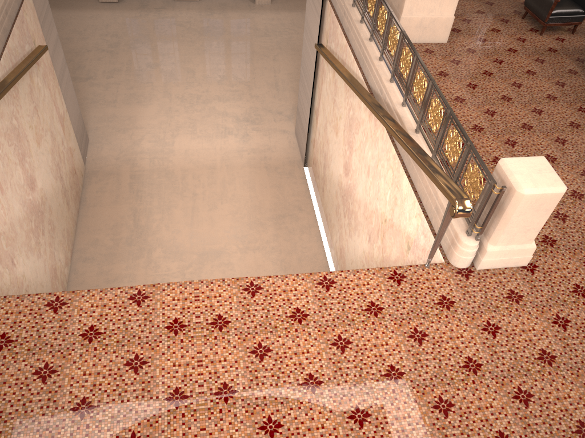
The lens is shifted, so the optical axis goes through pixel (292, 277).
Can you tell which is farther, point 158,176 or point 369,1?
point 158,176

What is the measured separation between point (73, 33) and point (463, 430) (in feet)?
41.4

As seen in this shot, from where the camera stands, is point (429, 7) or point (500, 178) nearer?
point (500, 178)

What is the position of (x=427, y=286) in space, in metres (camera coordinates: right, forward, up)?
(1.04, 3.91, -0.08)

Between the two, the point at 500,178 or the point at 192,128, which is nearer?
the point at 500,178

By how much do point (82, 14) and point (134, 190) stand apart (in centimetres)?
676

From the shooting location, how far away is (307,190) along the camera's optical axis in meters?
8.97

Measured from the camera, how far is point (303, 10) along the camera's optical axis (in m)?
13.5

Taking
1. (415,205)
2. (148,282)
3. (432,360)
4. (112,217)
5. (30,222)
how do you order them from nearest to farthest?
(432,360)
(415,205)
(30,222)
(148,282)
(112,217)

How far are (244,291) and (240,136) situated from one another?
675 centimetres

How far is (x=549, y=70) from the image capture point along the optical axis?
6.21 meters

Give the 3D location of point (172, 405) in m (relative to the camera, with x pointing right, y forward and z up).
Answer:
(-0.75, 3.16, -0.81)

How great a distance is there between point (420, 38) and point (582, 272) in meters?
3.82

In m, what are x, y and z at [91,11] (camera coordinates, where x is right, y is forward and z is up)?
(-5.03, 12.58, 6.63)

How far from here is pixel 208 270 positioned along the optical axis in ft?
25.2

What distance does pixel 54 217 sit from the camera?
695 centimetres

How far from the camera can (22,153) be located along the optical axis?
5926 millimetres

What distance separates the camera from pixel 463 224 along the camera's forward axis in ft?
13.1

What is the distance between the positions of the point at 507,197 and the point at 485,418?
5.11 feet

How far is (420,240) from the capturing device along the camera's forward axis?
178 inches

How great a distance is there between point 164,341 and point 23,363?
893mm

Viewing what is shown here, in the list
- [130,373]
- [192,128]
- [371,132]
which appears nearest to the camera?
[130,373]

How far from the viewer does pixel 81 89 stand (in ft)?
34.2
